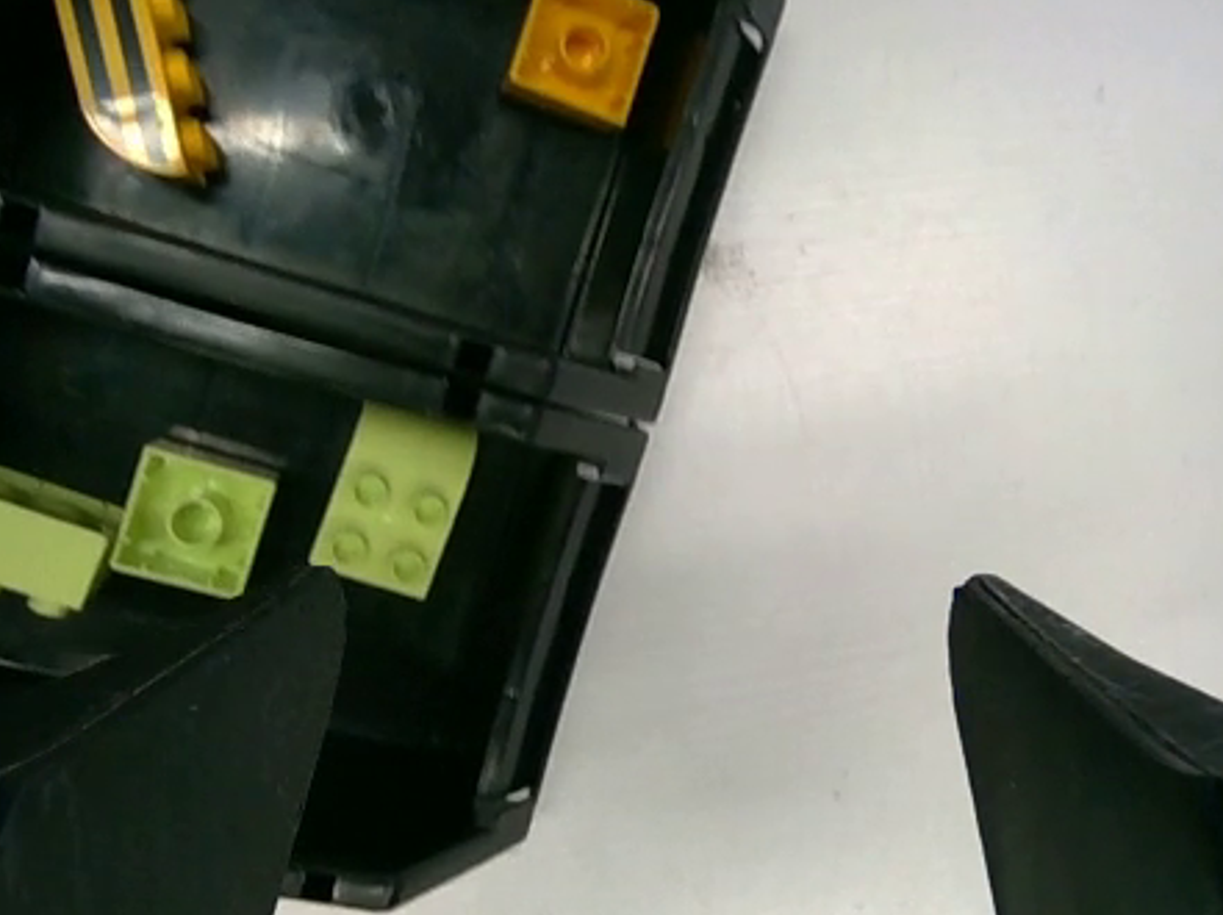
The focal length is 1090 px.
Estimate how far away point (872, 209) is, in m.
0.33
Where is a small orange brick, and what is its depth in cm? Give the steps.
Location: (586, 37)
Edge pixels: (526, 27), (642, 64)
Size in the image = sqrt((642 - 526)^2 + (64 - 27)^2) = 122 px
True size ≈ 3.1 cm
Depth = focal length * true size / size in the image = 1090 * 3.1 / 122 = 27.7 cm
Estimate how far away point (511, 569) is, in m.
0.30
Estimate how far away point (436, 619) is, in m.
0.31
